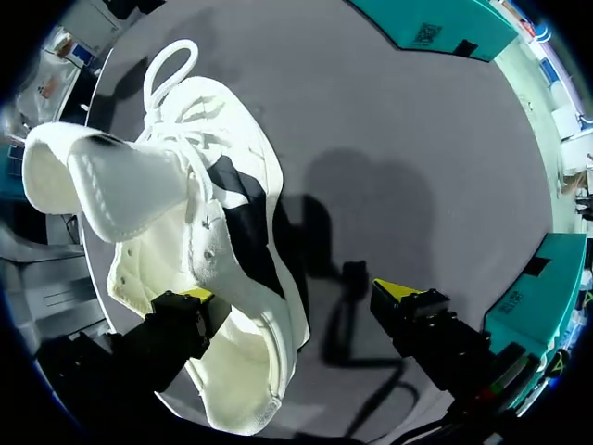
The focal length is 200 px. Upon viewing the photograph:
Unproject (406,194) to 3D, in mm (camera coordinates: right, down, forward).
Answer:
(103, -19, 173)

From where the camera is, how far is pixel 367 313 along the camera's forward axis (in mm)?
171

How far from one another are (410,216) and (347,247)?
7.1 centimetres

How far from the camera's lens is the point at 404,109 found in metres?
0.175

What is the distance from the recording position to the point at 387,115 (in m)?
0.176

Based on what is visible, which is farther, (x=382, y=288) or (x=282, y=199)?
(x=282, y=199)

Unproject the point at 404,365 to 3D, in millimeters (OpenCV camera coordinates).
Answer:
(131, 192, 165)

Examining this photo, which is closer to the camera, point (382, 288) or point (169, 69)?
point (382, 288)

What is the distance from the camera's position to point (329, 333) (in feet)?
0.567

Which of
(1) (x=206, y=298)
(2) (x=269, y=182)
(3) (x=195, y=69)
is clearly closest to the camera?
(1) (x=206, y=298)

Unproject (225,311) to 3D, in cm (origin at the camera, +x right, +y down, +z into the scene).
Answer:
(-4.5, 5.9, 10.2)

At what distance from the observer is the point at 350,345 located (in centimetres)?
17.1

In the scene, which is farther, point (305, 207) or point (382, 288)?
point (305, 207)

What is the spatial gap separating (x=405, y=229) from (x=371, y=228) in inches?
1.44

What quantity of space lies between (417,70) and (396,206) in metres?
0.193

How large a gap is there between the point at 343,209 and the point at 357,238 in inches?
1.19

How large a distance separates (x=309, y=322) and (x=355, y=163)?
0.527 ft

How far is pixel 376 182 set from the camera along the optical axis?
17.5 centimetres

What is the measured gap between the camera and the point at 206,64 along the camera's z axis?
0.622 feet

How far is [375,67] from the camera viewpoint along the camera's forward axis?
0.583 ft

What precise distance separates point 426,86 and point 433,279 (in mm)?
234

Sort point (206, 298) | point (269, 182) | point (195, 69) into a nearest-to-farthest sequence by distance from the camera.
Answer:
point (206, 298) < point (269, 182) < point (195, 69)

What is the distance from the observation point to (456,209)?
0.168m
